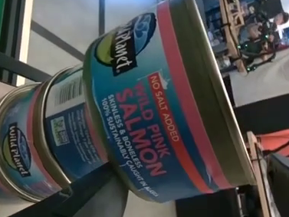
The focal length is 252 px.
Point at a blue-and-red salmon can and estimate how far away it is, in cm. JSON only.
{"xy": [160, 119], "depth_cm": 9.0}
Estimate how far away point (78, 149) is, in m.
0.118
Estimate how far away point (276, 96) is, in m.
4.764
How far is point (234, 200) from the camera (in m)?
2.326
